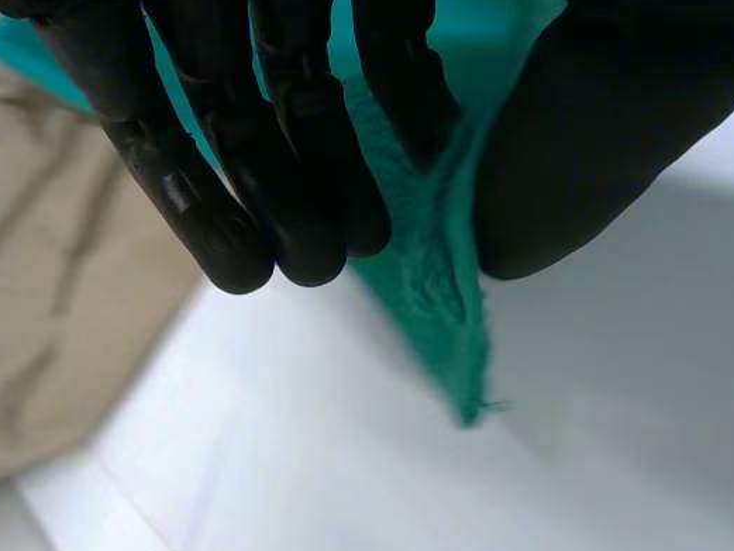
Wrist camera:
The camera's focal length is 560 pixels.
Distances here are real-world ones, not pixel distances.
How much distance lies between pixel [576, 548] and pixel [703, 214], point to point? No need to be exact. About 13 centimetres.
Is the camera closer to pixel [264, 303] than to pixel [712, 181]? Yes or no? No.
Now find how far pixel [712, 181] is from pixel [200, 467]. No need to be exact. Around 25 centimetres.
Tell me the distance between pixel [175, 495] and pixel [264, 303]. No need to be exact. roughly 10 centimetres
